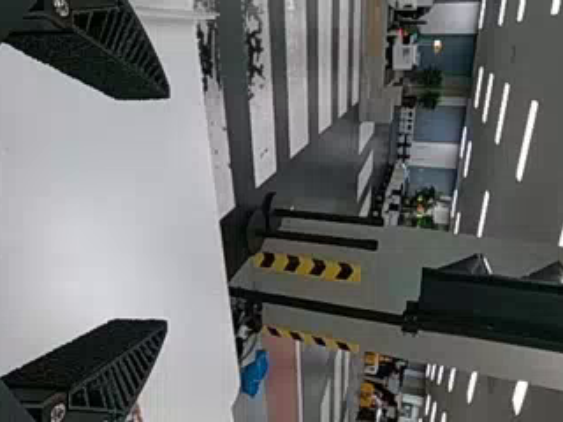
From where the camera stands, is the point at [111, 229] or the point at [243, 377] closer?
The point at [111, 229].
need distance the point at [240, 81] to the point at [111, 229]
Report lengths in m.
2.04 m.
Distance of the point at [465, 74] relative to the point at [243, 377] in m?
14.12 m.
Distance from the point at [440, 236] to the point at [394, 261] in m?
0.54 m.
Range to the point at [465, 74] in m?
13.40 m.
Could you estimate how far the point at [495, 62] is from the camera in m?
9.21 m.
